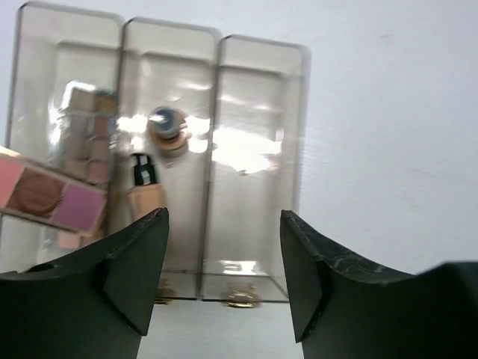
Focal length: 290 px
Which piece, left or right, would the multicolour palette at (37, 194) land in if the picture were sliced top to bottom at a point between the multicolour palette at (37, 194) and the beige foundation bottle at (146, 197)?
left
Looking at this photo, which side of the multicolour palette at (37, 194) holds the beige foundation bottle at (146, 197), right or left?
right
